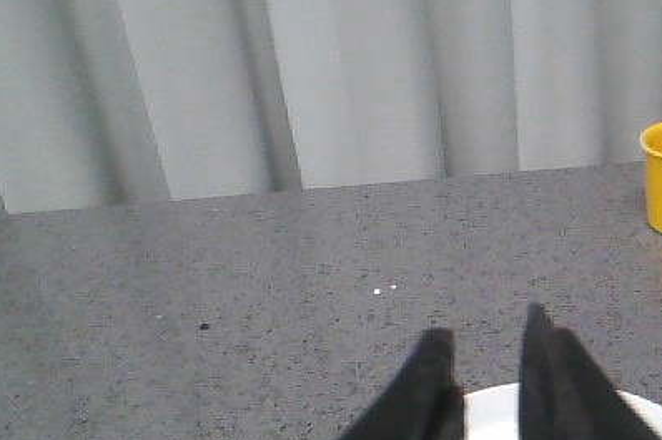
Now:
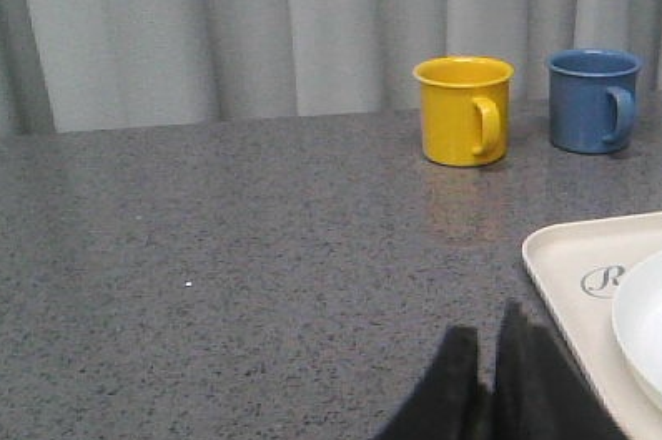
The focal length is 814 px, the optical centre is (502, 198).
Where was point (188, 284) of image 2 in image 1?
hidden
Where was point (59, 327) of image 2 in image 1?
[311, 420]
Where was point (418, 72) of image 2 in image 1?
[644, 139]
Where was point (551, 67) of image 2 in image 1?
out of view
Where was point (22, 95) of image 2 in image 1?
[275, 154]
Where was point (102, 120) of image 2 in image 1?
[342, 177]
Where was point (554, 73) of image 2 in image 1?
out of view
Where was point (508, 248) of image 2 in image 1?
out of view
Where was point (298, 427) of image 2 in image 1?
out of view
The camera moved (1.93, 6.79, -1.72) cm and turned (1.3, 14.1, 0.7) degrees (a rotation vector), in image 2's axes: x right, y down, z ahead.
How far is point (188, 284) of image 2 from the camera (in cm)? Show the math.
Same point in image 1: hidden, so can't triangulate
Depth ≈ 46.7 cm
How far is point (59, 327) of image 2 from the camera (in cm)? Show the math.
Same point in image 1: (311, 420)
Lens distortion: small
Without the rotation = (311, 420) rotated by (-1.3, -14.1, -0.7) degrees = (83, 466)
Parallax in y = 466 - 327 = 139 px
Pixels from centre = 466 - 198 = 268 px
Depth = (focal length * move down - pixels from centre * move ahead) / parallax = (814 * 6.79 - 268 * (-1.72)) / 139 = (5527.06 - (-460.96)) / 139 = 5988.02 / 139 = 43.1 cm
